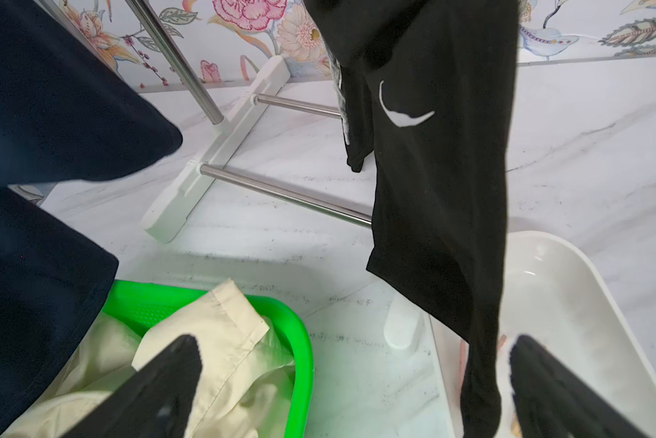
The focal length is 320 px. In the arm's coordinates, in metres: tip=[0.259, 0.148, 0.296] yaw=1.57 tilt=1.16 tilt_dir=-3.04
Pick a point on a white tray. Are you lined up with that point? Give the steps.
White tray: pixel (596, 320)
Spot straight below the gripper: (413, 423)
Error right in the picture ≈ 0.180 m
Error up in the picture ≈ 0.071 m
Picture right, in the arm's axes = (cos(yaw), sin(yaw)) = (cos(1.57), sin(1.57)) = (0.001, 1.000)
Picture up, in the arm's axes = (-sin(yaw), cos(yaw)) = (-1.000, 0.001)
Move = error right × picture right + error up × picture up = 0.180 × (0.001, 1.000) + 0.071 × (-1.000, 0.001) = (-0.071, 0.180) m
New position = tip + move = (0.259, 0.148) + (-0.071, 0.180) = (0.188, 0.328) m
Length of the move = √((-0.071)² + 0.180²) = 0.193 m
Lined up (within 0.02 m)? 0.193 ≥ 0.02, so no
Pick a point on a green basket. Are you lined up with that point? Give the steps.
Green basket: pixel (304, 345)
Spot straight below the gripper: (413, 423)
Error right in the picture ≈ -0.082 m
Error up in the picture ≈ 0.046 m
Picture right, in the arm's axes = (cos(yaw), sin(yaw)) = (cos(1.57), sin(1.57)) = (0.001, 1.000)
Picture up, in the arm's axes = (-sin(yaw), cos(yaw)) = (-1.000, 0.001)
Move = error right × picture right + error up × picture up = -0.082 × (0.001, 1.000) + 0.046 × (-1.000, 0.001) = (-0.046, -0.082) m
New position = tip + move = (0.259, 0.148) + (-0.046, -0.082) = (0.213, 0.066) m
Length of the move = √((-0.046)² + (-0.082)²) = 0.094 m
Lined up (within 0.02 m)? 0.094 ≥ 0.02, so no
